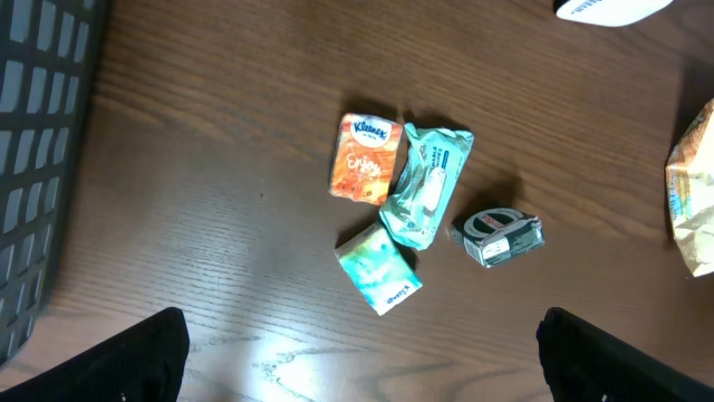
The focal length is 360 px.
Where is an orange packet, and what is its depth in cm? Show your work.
Location: (370, 134)
Opposite edges: (355, 199), (373, 117)
Apparent span = sqrt((373 - 355)^2 + (199 - 117)^2) = 84 px
Physical span ≈ 7.4 cm
Distance = focal length * physical span / apparent span = 360 * 7.4 / 84 = 31.7 cm
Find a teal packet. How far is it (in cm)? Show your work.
Location: (413, 210)
Opposite edges: (406, 245), (440, 129)
Apparent span = sqrt((440 - 406)^2 + (245 - 129)^2) = 121 px
Physical span ≈ 10.9 cm
Distance = focal length * physical span / apparent span = 360 * 10.9 / 121 = 32.4 cm
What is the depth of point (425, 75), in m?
0.343
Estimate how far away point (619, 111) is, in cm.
38.9
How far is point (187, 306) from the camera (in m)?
0.340
